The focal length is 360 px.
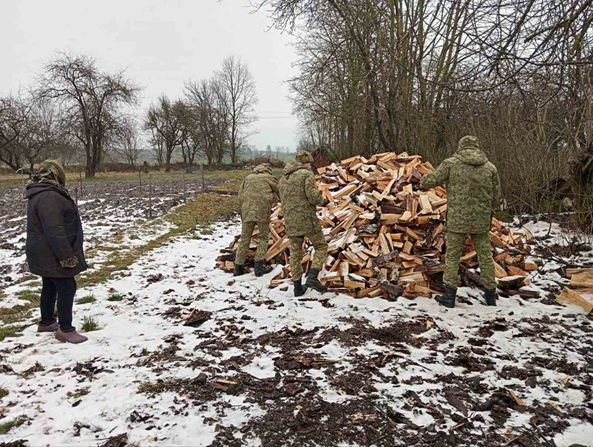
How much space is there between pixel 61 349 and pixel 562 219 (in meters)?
8.76

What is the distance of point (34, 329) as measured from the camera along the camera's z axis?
4.20 m

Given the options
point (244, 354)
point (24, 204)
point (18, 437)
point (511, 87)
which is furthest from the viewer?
point (24, 204)

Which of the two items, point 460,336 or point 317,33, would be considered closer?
point 460,336

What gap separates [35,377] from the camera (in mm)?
3244

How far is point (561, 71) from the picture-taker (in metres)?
4.41

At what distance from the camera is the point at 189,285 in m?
5.86

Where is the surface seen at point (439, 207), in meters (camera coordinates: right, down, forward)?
(2.39, -0.27, 6.07)

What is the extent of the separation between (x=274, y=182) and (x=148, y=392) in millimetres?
4108

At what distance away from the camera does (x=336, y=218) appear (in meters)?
6.55

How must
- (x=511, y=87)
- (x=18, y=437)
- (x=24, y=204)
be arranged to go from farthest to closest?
1. (x=24, y=204)
2. (x=511, y=87)
3. (x=18, y=437)

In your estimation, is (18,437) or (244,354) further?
(244,354)

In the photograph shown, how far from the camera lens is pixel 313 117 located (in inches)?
848

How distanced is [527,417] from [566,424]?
0.76 feet

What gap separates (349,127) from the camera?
1636 centimetres

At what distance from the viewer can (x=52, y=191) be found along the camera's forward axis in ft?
12.1

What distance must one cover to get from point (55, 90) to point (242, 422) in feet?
111

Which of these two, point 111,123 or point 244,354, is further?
point 111,123

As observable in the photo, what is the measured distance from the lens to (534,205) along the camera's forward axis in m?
8.46

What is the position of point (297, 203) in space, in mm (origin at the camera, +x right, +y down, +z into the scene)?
(15, -283, 5199)

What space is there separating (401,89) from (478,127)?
4134 mm

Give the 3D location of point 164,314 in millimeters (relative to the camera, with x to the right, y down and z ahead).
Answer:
(-1716, 1188, 4719)

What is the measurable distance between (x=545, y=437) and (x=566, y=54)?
4.36 metres
